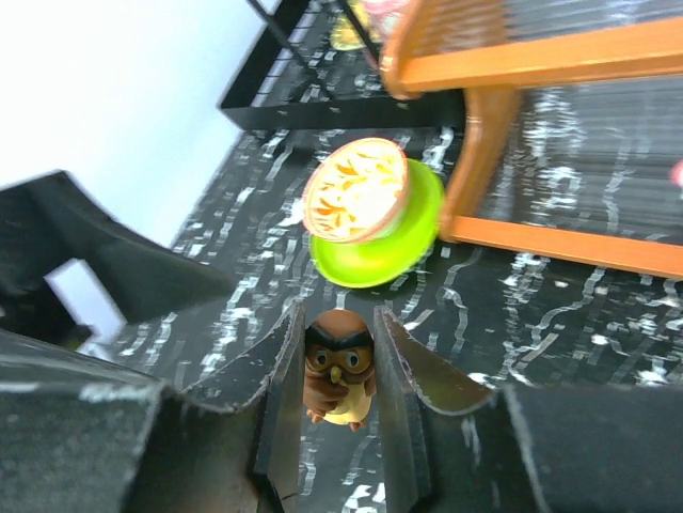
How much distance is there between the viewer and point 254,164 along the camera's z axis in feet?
2.103

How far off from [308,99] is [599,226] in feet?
1.511

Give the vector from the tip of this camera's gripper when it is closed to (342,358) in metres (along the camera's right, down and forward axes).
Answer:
(0.001, 0.012, -0.014)

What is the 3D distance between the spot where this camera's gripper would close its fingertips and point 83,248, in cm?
17.5

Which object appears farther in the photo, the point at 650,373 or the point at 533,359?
the point at 533,359

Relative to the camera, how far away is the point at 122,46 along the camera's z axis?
59.0cm

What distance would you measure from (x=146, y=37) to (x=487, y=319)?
0.617m

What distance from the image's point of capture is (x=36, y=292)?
22.1 centimetres

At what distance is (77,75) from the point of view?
562mm

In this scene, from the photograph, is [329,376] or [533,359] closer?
[329,376]

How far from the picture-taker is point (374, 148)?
41.7cm

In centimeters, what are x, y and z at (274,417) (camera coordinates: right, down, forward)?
(-1.3, 2.8, 7.4)

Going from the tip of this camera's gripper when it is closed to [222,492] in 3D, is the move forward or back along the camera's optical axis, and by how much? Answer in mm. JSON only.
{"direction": "back", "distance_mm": 95}

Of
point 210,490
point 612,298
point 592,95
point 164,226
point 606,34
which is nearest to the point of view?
point 210,490

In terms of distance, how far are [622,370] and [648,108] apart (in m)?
0.216

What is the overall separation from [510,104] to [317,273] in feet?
0.848

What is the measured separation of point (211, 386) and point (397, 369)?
3.8 centimetres

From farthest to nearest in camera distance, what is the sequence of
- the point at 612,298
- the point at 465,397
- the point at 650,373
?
the point at 612,298 > the point at 650,373 > the point at 465,397

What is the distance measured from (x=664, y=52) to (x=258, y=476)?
0.226 m

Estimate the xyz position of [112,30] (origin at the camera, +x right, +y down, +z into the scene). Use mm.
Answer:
(-326, -322, 578)

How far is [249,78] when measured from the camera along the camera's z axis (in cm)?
66.5

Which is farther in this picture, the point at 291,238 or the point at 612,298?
the point at 291,238

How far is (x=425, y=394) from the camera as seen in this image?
73 mm

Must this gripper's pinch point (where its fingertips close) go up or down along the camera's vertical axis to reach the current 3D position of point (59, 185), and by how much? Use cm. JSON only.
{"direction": "up", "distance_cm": 6.1}

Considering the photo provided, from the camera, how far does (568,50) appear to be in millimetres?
205

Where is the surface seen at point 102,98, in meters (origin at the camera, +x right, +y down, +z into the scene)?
(-0.346, -0.231, 0.589)

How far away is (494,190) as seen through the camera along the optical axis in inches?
15.04
